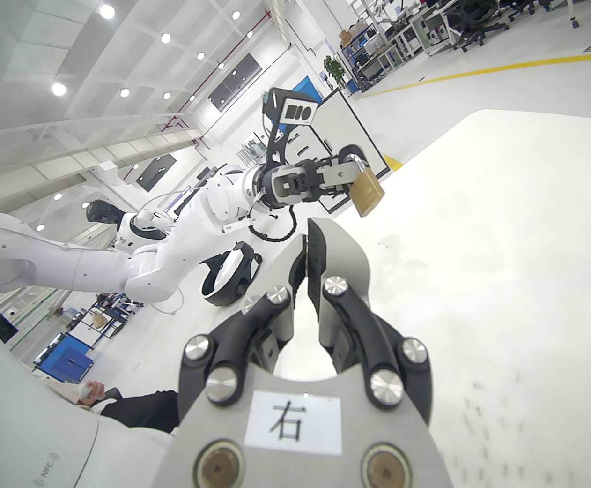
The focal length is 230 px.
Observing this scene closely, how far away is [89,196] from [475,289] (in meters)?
5.927

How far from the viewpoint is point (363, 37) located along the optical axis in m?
4.275

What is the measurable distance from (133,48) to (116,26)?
664 millimetres

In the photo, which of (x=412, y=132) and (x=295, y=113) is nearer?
(x=295, y=113)

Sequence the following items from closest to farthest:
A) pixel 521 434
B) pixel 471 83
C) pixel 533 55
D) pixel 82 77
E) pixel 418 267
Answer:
pixel 521 434 < pixel 418 267 < pixel 533 55 < pixel 471 83 < pixel 82 77

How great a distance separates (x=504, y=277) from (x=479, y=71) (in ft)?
10.674

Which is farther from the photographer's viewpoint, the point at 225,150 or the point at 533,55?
the point at 225,150

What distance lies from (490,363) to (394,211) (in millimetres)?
305

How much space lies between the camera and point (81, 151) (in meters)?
3.788

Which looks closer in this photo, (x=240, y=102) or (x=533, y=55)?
(x=533, y=55)

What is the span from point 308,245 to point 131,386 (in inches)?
140.42

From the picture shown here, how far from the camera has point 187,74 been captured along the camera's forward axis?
4.775 m

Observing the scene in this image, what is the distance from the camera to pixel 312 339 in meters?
0.376

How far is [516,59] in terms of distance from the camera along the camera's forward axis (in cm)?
179.0

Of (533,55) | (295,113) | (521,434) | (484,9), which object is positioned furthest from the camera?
(484,9)

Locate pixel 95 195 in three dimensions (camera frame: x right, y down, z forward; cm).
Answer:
(-398.1, -96.9, 423.9)

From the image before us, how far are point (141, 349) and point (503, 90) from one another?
16.664 feet

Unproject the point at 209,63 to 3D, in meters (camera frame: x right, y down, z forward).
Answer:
(-2.066, -4.355, 5.001)

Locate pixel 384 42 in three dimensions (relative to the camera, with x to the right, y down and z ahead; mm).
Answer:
(1869, -4199, 4236)

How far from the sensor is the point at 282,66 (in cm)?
508.2

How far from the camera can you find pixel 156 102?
15.741ft

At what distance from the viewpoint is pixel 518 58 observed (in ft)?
5.804

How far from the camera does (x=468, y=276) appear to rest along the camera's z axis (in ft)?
0.841
